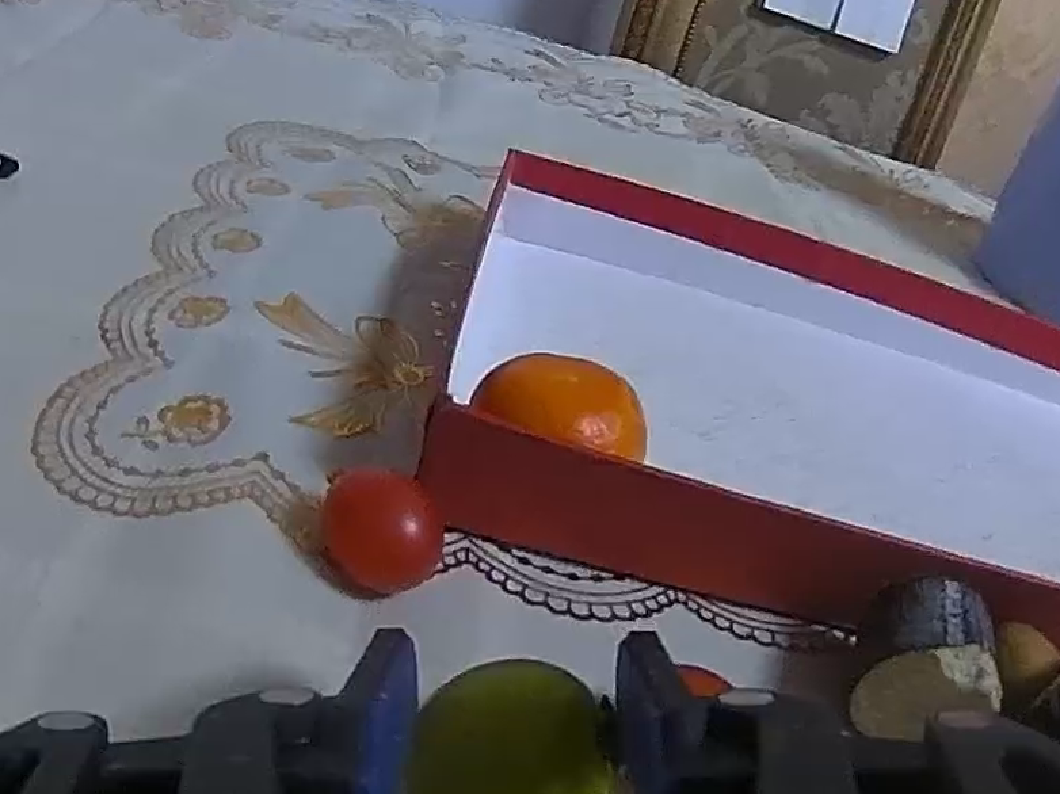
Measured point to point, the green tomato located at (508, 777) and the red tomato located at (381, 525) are 8cm apart.
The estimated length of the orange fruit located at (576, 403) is 4cm.
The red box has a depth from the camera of 34cm.
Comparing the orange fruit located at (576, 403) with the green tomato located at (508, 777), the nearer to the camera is the green tomato.
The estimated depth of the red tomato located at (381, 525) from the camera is 21cm.
